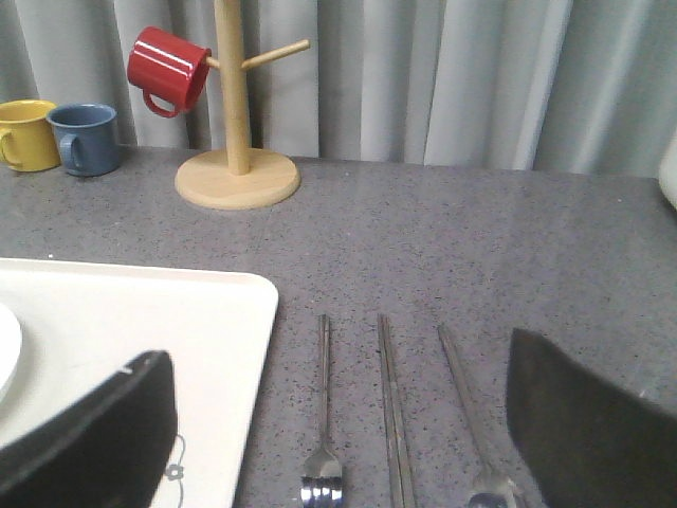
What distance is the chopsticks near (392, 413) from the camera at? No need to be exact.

About 36cm.

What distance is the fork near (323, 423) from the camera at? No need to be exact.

About 35cm.

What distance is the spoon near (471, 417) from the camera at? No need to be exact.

About 36cm.

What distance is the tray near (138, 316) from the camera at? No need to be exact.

About 43cm.

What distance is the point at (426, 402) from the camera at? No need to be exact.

About 37cm.

